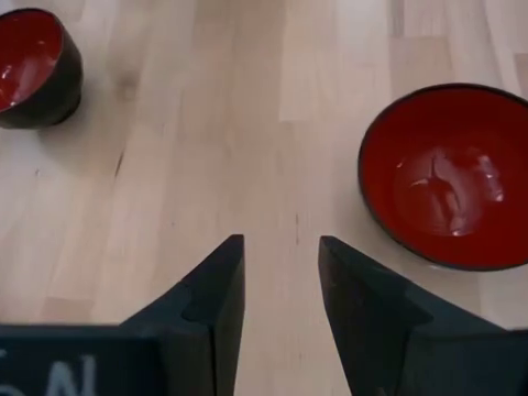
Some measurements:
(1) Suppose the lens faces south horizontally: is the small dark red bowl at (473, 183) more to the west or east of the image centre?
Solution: west
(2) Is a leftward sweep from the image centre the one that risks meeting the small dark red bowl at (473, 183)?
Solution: no
